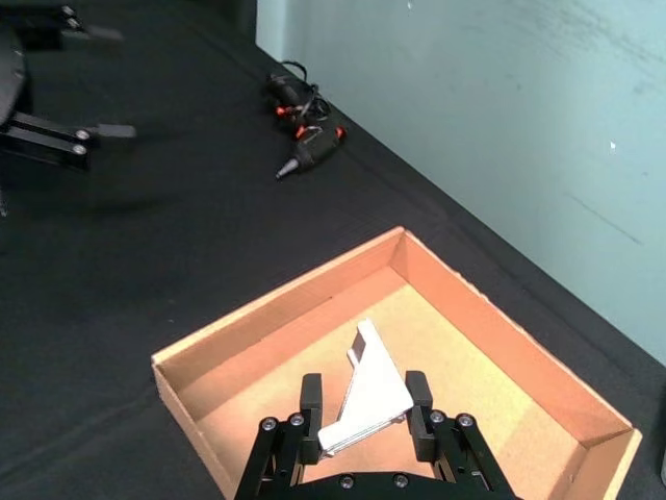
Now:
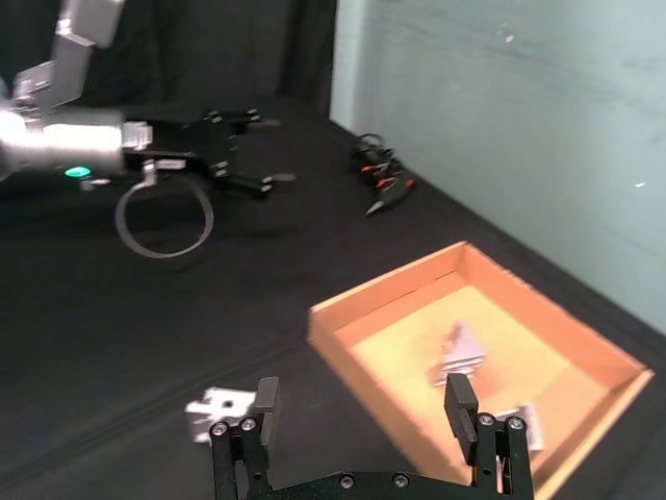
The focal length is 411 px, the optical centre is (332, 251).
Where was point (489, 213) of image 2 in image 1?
[437, 166]
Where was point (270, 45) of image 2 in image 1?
out of view
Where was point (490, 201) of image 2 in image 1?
[439, 153]
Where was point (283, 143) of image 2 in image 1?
[173, 68]
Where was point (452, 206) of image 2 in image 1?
[392, 166]
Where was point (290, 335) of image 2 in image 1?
[128, 389]
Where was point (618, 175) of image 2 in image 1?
[588, 132]
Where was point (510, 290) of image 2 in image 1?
[462, 298]
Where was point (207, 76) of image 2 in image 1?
out of view
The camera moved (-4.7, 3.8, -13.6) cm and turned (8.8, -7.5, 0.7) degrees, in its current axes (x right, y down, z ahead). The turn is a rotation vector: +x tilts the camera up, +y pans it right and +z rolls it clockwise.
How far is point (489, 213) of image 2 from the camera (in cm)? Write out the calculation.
Same point in image 1: (437, 166)
Lens distortion: small
Corrected for the turn = (437, 166) rotated by (-8.8, 7.5, -0.7) degrees = (493, 227)
Disparity in y = 227 - 213 = 14 px
Pixels from centre = 227 - 251 = -24 px
Depth = (focal length * move down - pixels from centre * move ahead) / disparity = (411 * 3.8 - (-24) * (-13.6)) / 14 = (1561.8 - 326.4) / 14 = 1235.4 / 14 = 88.2 cm
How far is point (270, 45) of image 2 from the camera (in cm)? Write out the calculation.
Same point in image 1: out of view, so can't triangulate
Estimated depth: about 87.6 cm
